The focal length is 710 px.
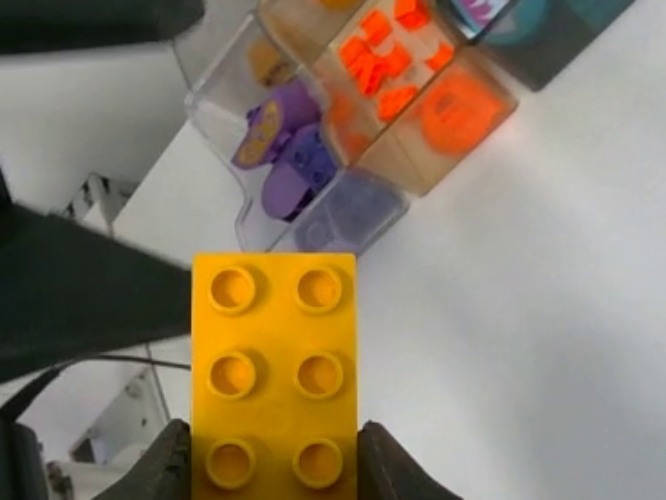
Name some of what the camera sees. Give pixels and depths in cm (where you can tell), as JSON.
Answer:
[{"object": "yellow eight-stud lego", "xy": [275, 414], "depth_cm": 13.1}, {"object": "clear divided container", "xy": [522, 51]}]

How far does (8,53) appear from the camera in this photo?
113 mm

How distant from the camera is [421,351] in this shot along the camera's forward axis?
1.265 feet

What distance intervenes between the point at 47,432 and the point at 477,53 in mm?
494

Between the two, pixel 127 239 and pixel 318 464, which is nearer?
pixel 318 464

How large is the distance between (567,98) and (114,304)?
0.903ft

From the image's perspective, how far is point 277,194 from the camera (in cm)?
44.2

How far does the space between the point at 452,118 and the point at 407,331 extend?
4.54 inches

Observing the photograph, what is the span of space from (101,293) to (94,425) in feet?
1.44

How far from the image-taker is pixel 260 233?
473 millimetres

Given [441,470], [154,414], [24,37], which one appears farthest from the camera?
[154,414]

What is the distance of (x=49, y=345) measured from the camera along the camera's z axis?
6.41 inches

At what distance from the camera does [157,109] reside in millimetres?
696

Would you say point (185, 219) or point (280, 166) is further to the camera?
point (185, 219)

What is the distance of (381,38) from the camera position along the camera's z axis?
46.2cm

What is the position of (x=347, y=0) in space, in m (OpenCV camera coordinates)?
(0.008, -0.161, 0.483)

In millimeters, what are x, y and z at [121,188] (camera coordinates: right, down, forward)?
(-209, -60, 700)

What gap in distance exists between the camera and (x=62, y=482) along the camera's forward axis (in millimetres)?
430
